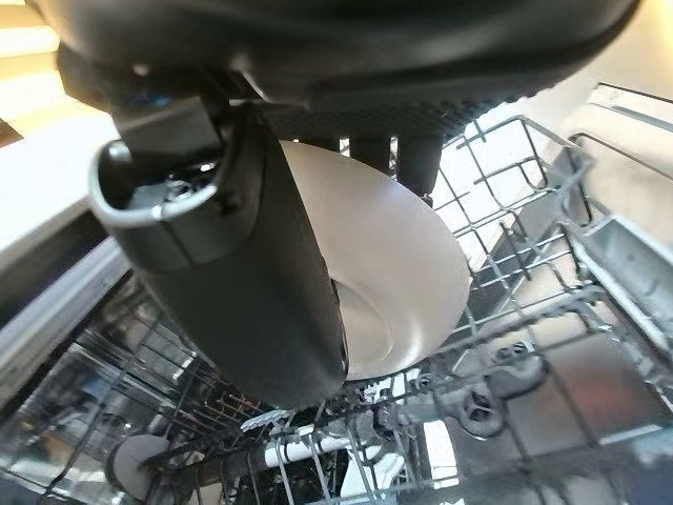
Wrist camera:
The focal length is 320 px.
Measured from the camera, is the spot at <299, 297> farther than the spot at <188, 203>?
(A) Yes
(B) No
Answer: (A)
At what distance from the camera does the spot at <304, 309> appear?
(A) 12.0 centimetres
(B) 7.0 centimetres
(C) 4.0 centimetres
(D) 20.6 centimetres
Answer: (B)
What's the camera's distance to the spot at <258, 341>?
(A) 6.4 centimetres
(B) 3.5 centimetres
(C) 1.9 centimetres
(D) 11.8 centimetres
Answer: (A)
From where this photo was taken, how far away is the spot at <515, 16>?
(A) 8.1 centimetres
(B) 4.5 centimetres
Answer: (B)
How far from the camera would you say the spot at <255, 291> is?
(A) 8.6 centimetres
(B) 3.7 centimetres
(C) 5.7 centimetres
Answer: (C)
So how far away from us is the spot at <181, 263> in this picture?
(A) 7.0 centimetres
(B) 4.9 centimetres
Answer: (B)
